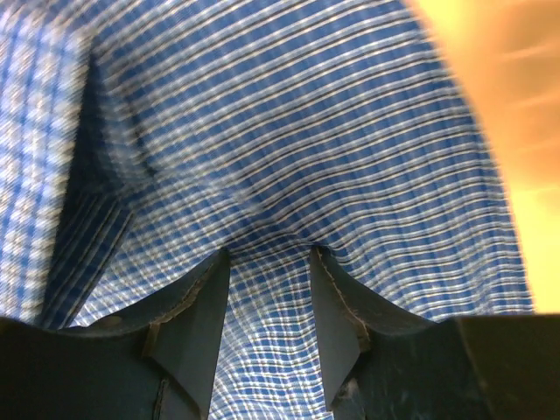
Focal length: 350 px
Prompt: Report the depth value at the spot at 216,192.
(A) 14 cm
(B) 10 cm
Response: A

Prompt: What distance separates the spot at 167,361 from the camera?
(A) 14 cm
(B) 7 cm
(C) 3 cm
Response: B

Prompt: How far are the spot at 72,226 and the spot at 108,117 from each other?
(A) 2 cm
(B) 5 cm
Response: B

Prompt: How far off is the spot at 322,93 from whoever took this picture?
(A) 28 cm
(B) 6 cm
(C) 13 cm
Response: C

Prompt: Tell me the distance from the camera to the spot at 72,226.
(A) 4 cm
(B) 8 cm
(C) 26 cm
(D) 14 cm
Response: D

